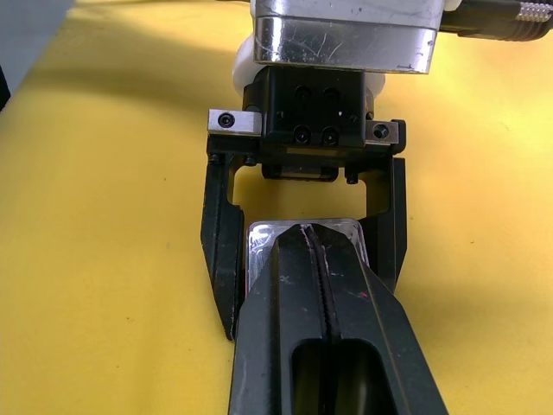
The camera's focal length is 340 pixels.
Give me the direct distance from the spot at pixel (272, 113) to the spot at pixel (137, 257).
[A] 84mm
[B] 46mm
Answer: A
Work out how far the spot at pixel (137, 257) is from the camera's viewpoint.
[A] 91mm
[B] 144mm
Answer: B
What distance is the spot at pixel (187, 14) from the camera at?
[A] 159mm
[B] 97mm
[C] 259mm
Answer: C
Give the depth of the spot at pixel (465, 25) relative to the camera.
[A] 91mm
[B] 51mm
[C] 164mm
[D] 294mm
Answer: A
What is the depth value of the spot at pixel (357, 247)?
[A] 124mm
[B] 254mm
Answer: A
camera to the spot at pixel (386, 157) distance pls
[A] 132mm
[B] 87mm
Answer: A
